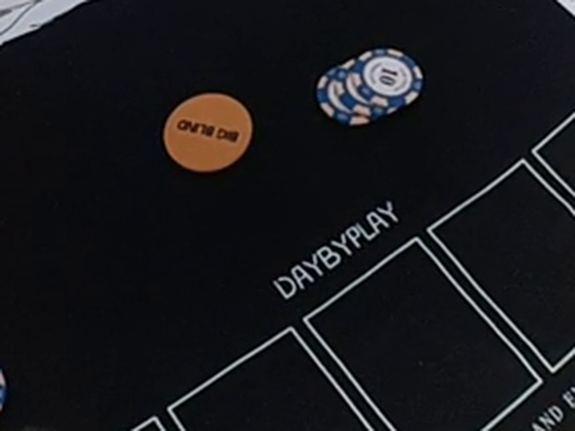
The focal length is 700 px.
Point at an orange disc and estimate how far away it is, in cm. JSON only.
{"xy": [209, 128], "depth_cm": 37.5}
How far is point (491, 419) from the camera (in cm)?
29.9
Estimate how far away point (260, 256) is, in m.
0.339
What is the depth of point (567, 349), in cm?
31.8
